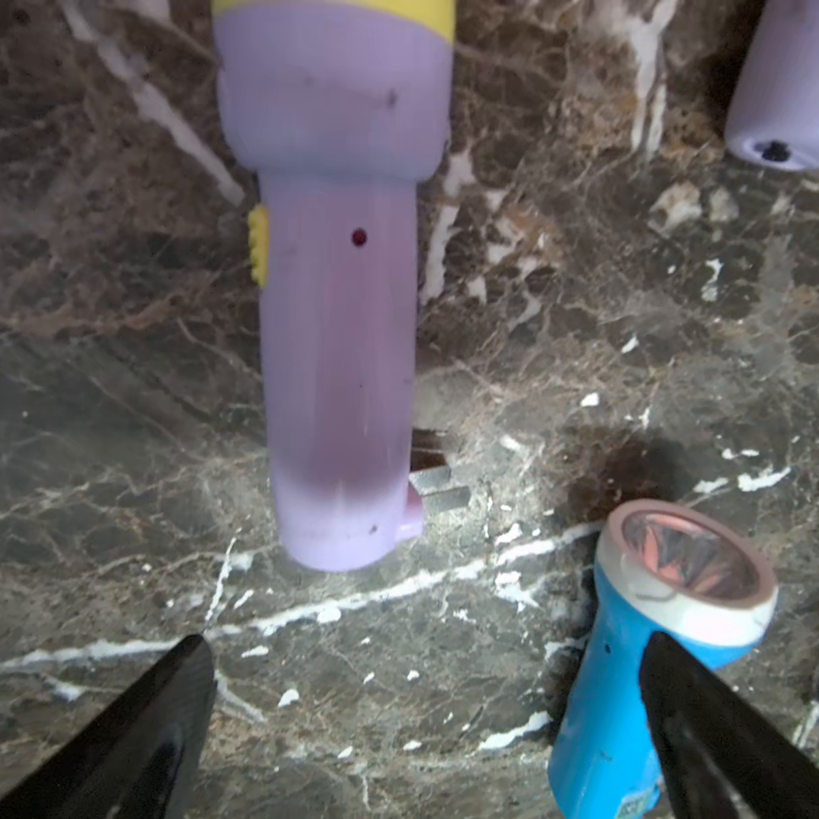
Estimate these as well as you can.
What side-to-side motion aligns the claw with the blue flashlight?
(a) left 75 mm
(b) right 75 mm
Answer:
b
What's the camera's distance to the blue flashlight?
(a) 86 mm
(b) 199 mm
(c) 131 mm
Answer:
c
